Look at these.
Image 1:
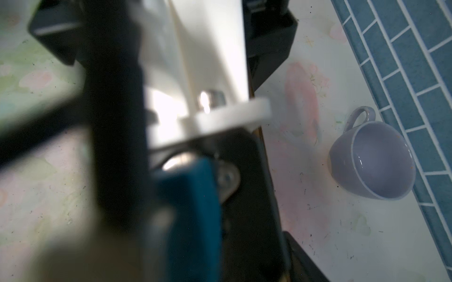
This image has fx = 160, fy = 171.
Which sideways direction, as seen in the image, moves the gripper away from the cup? Left
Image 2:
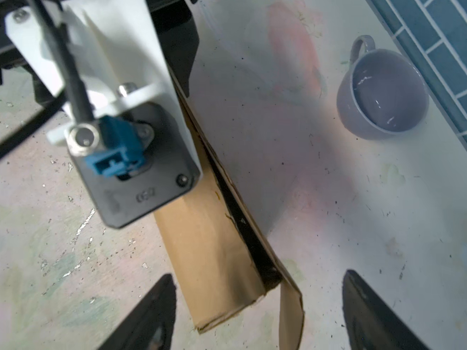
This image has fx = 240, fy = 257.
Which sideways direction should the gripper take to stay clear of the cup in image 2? Left
